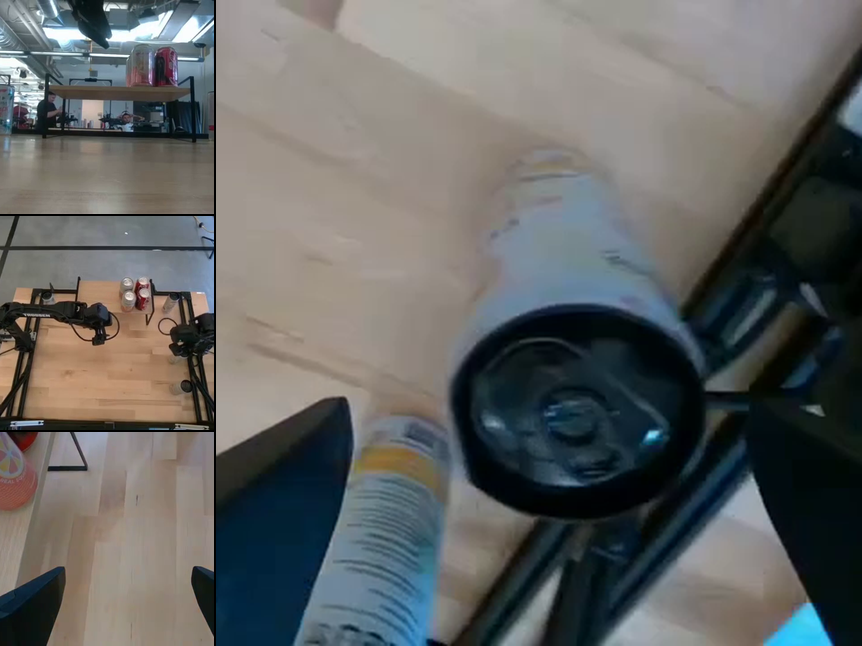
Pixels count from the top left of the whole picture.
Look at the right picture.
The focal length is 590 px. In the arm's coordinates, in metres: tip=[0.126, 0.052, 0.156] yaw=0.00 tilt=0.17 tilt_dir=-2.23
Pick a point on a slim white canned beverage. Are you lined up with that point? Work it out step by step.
Slim white canned beverage: pixel (570, 367)
Going straight down, the gripper lands at: (560, 401)
Gap right in the picture ≈ 0.001 m
Gap up in the picture ≈ 0.008 m
Picture right, in the arm's axes = (cos(yaw), sin(yaw)) = (cos(0.00), sin(0.00)) = (1.000, 0.000)
Picture up, in the arm's axes = (-sin(yaw), cos(yaw)) = (0.000, 1.000)
Move = gap right × picture right + gap up × picture up = 0.001 × (1.000, 0.000) + 0.008 × (0.000, 1.000) = (0.001, 0.008) m
New position = tip + move = (0.126, 0.052) + (0.001, 0.008) = (0.127, 0.060) m
Length of the move = √(0.001² + 0.008²) = 0.008 m
Lined up (within 0.02 m)? 0.008 < 0.02, so yes
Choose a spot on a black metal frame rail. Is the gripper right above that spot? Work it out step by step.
Black metal frame rail: pixel (687, 508)
Going straight down, the gripper lands at: (560, 401)
Gap right in the picture ≈ 0.070 m
Gap up in the picture ≈ -0.159 m
Picture right, in the arm's axes = (cos(yaw), sin(yaw)) = (cos(0.00), sin(0.00)) = (1.000, 0.000)
Picture up, in the arm's axes = (-sin(yaw), cos(yaw)) = (0.000, 1.000)
Move = gap right × picture right + gap up × picture up = 0.070 × (1.000, 0.000) + (-0.159) × (0.000, 1.000) = (0.070, -0.159) m
New position = tip + move = (0.126, 0.052) + (0.070, -0.159) = (0.196, -0.107) m
Length of the move = √(0.070² + (-0.159)²) = 0.174 m
Lined up (within 0.02 m)? 0.174 ≥ 0.02, so no
